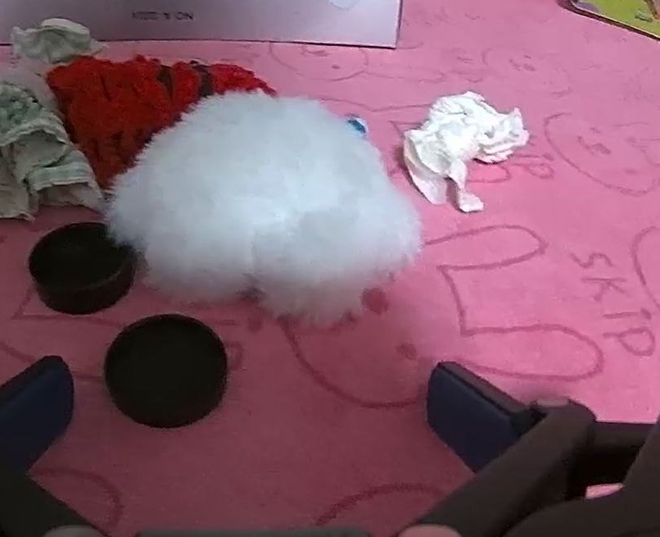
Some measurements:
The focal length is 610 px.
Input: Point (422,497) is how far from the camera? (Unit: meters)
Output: That's 0.145 meters.
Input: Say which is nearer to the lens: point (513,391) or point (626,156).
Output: Point (513,391) is in front.
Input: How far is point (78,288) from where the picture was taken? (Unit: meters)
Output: Roughly 0.172 meters from the viewpoint.
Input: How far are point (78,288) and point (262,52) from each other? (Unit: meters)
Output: approx 0.223 meters
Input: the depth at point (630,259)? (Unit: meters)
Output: Close to 0.225 meters.
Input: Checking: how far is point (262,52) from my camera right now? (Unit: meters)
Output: The camera is 0.346 meters from point (262,52).
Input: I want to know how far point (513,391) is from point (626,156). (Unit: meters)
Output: That's roughly 0.184 meters.
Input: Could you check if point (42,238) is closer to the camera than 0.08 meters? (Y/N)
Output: N
